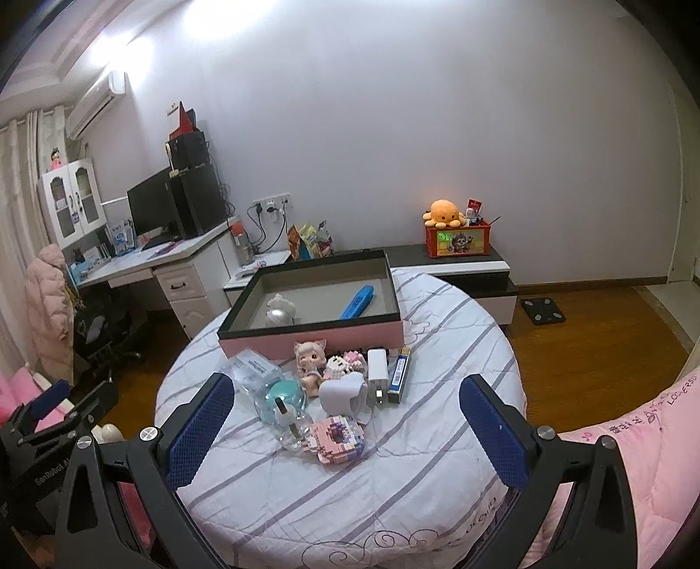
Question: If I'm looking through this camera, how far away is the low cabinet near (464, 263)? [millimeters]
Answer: Approximately 1207 mm.

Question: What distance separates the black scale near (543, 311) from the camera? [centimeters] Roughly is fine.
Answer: Depth: 135 cm.

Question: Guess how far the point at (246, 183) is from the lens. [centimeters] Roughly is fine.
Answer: Roughly 142 cm.

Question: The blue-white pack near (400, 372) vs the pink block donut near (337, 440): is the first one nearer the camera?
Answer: no

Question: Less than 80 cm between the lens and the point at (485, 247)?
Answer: no

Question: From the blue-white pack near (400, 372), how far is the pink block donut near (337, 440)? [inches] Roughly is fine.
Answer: Roughly 5 in in a straight line.

